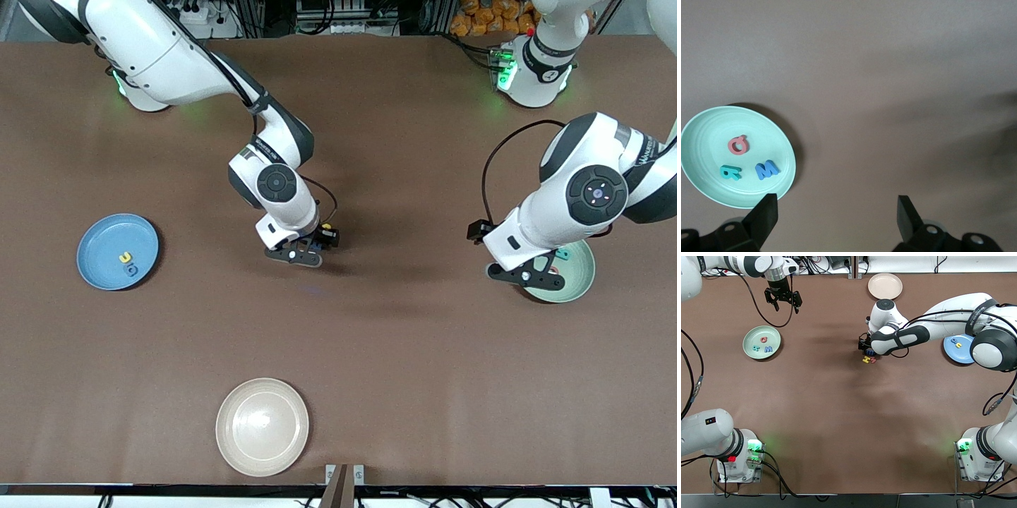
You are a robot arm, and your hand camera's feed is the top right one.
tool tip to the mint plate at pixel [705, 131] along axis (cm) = 19.2
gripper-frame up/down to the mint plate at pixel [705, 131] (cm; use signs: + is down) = -4.0
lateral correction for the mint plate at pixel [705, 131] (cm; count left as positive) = 24.4
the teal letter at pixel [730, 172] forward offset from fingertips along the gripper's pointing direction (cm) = 20.6
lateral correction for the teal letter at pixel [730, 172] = left
